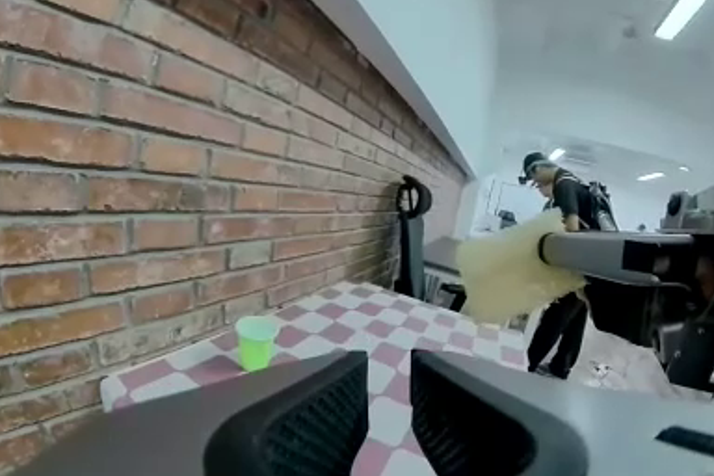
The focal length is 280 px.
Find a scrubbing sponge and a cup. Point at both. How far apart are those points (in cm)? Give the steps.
Scrubbing sponge: pixel (508, 279), depth: about 20.2 cm
Cup: pixel (255, 330), depth: about 43.5 cm
Gap across the image: about 35.1 cm
Depth gap = 43.5 - 20.2 = 23.3 cm
Distance = sqrt(gap across the image^2 + depth gap^2) = sqrt(35.1^2 + 23.3^2) = 42.1 cm
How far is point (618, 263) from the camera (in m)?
0.153
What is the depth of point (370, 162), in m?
0.977
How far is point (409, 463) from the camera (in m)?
0.313
